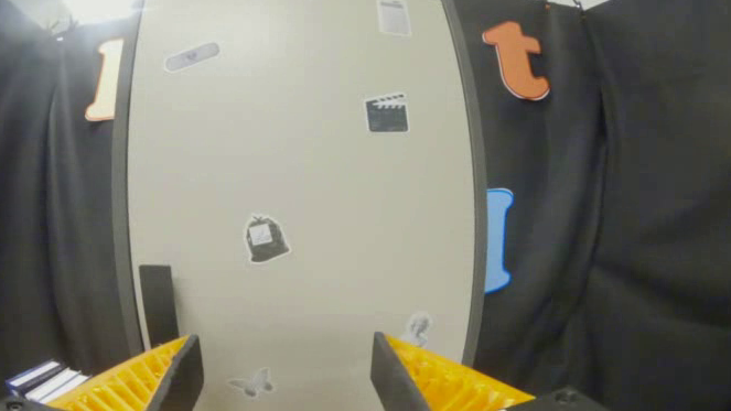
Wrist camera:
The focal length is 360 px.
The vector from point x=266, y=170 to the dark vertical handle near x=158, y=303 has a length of 170 millimeters.
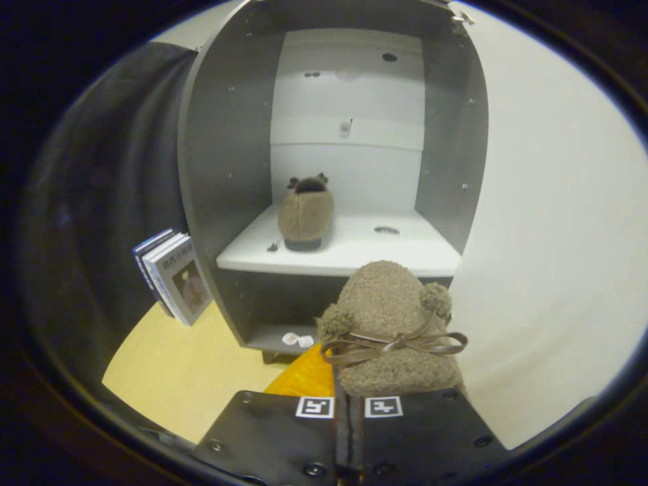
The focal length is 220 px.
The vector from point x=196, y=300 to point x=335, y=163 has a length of 574 millimeters.
